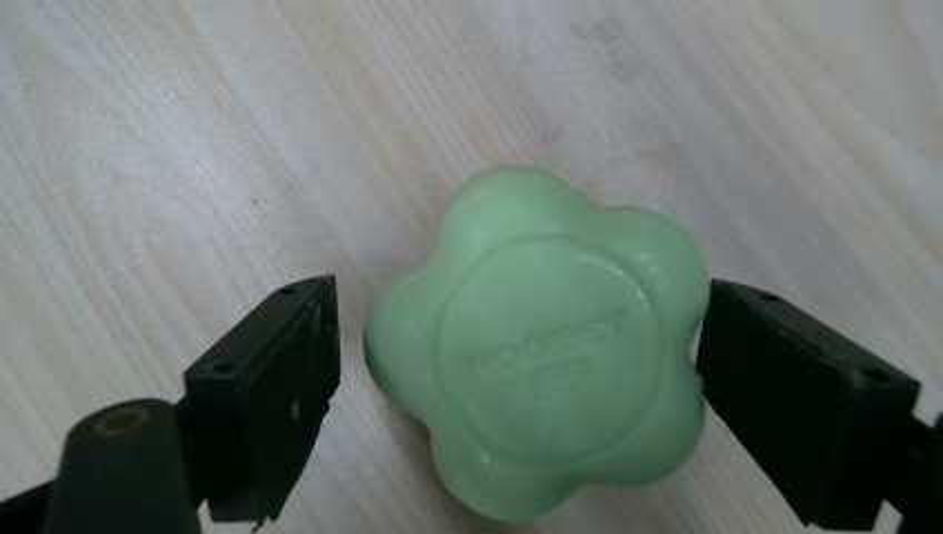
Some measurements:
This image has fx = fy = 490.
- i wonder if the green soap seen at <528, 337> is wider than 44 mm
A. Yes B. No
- A
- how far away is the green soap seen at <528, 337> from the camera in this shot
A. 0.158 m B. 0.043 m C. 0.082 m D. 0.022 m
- C
